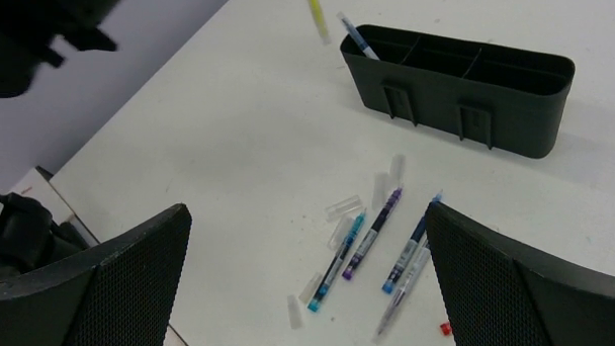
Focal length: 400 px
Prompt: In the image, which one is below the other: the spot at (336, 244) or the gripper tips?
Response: The spot at (336, 244).

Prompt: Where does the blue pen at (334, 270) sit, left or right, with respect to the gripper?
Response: right

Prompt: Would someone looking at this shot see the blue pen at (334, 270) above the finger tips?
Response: No.

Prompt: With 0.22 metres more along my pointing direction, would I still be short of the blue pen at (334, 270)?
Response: No.

